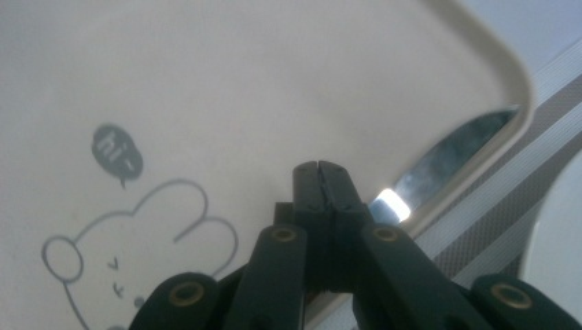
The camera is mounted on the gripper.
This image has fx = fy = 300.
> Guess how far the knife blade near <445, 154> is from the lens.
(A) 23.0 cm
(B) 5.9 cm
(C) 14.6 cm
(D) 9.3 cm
C
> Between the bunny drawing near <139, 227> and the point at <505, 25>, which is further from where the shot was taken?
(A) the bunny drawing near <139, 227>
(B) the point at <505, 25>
B
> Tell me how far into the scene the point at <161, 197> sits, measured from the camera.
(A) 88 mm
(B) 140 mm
B
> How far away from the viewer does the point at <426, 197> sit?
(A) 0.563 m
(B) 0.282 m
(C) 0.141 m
C
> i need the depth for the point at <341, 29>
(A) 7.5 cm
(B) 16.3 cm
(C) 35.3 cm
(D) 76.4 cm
B
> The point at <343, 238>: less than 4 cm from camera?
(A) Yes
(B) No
B
